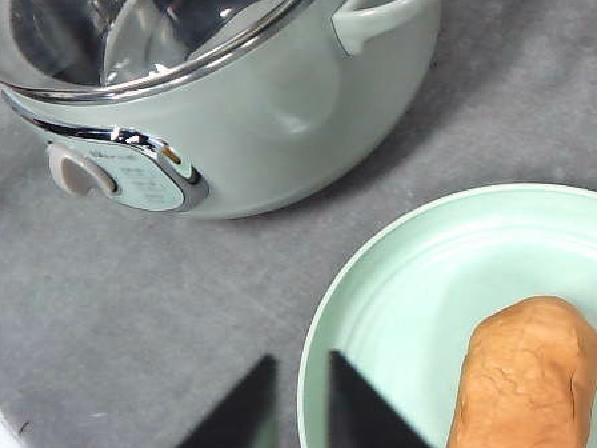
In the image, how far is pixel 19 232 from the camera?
433 mm

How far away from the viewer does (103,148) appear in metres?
0.283

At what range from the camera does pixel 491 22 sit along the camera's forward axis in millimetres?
376

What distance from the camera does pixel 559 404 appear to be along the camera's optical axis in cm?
22.1

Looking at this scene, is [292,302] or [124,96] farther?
[292,302]

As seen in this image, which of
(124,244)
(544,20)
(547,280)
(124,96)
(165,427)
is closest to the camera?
(124,96)

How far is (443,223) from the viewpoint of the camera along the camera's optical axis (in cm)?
30.9

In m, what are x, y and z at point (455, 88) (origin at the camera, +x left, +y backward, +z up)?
(-0.094, -0.364, 0.081)

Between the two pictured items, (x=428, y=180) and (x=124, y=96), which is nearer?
(x=124, y=96)

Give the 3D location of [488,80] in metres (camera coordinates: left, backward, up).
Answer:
(-0.112, -0.358, 0.085)

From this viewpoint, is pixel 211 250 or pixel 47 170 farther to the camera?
pixel 47 170

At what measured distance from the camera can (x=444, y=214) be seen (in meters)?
0.307

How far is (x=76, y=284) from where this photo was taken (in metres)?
0.396

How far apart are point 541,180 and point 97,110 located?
0.226m

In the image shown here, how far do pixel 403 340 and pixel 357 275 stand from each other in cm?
4.0

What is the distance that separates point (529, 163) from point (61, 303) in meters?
0.299

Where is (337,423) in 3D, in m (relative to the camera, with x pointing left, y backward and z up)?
(-0.006, -0.098, -0.033)

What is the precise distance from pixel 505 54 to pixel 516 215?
0.116m

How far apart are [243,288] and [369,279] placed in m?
0.081

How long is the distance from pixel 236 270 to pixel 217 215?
0.039m

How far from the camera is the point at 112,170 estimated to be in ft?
0.978

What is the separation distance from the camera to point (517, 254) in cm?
30.4

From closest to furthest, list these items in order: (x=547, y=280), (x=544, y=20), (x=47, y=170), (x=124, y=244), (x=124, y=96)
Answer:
1. (x=124, y=96)
2. (x=547, y=280)
3. (x=544, y=20)
4. (x=124, y=244)
5. (x=47, y=170)
